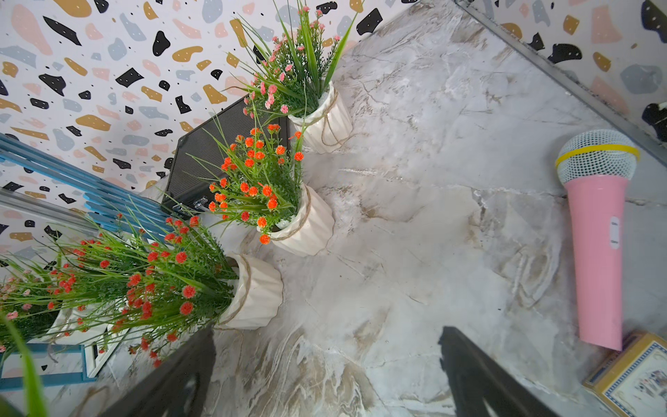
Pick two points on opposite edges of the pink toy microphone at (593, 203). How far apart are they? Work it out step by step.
Real size ~ 17.3 cm
Opposite edges: (581, 339), (600, 129)
Size in the image = sqrt((600 - 581)**2 + (339 - 129)**2) = 211 px
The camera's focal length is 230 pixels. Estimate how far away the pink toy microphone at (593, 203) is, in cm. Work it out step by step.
Depth = focal length * real size / size in the image = 230 * 17.3 / 211 = 18.9 cm
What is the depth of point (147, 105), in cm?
56.3
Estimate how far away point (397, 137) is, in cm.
36.6
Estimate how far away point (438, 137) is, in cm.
33.4
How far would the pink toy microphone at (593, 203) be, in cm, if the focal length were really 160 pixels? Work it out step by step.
Depth = focal length * real size / size in the image = 160 * 17.3 / 211 = 13.1 cm
